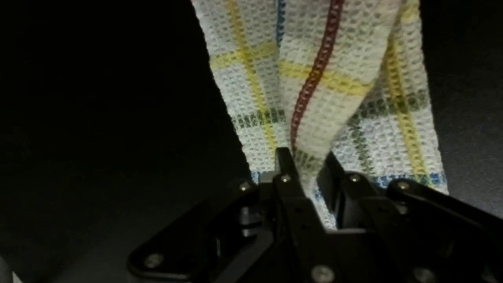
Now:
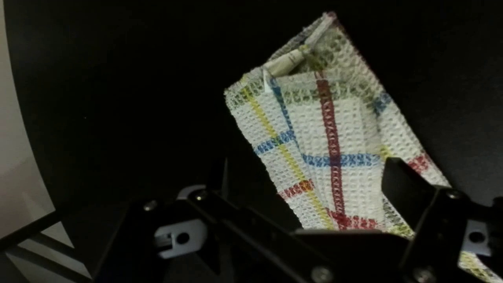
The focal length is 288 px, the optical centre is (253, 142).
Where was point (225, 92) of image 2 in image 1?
out of view
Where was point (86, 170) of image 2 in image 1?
out of view
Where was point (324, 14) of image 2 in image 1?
out of view
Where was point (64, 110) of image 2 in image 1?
out of view
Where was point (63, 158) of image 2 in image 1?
out of view
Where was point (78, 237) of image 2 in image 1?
out of view
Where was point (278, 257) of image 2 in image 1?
on the gripper
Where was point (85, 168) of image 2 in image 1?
out of view
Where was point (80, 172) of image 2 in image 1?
out of view
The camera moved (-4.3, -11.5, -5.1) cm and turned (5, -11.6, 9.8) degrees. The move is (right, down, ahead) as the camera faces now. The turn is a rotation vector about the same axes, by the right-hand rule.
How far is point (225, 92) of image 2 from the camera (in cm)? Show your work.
Same point in image 1: out of view, so can't triangulate
Depth ~ 24.0 cm
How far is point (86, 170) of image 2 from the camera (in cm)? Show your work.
Same point in image 1: out of view, so can't triangulate
Depth ~ 42.3 cm
